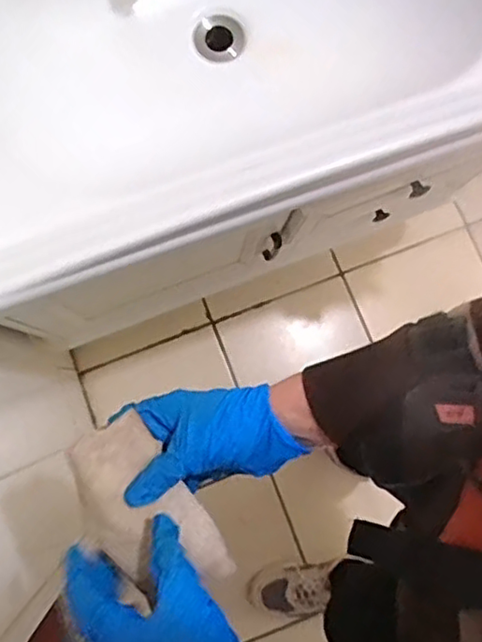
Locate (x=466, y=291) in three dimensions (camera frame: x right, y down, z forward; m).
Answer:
(0.522, -0.073, 1.476)

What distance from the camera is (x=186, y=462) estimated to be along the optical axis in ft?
1.425

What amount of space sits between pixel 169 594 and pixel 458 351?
234mm

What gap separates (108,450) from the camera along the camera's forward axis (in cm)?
42.8

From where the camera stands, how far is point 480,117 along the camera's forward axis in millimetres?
587

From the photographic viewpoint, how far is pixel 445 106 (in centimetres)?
60.6

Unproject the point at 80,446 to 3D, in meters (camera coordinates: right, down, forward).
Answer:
(-0.110, 0.084, 0.422)

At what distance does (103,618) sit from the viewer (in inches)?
15.81

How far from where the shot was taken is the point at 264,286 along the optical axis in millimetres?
1390

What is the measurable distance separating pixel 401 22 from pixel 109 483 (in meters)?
0.594

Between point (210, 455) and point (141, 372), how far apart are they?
988mm

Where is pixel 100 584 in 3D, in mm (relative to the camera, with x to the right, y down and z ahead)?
(-94, 173, 422)

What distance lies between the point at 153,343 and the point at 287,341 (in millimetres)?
307

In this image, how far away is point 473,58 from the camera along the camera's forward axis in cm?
68.0

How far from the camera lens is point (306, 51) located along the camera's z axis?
2.463 feet

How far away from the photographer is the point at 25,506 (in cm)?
76.8

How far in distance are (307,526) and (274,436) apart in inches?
38.27
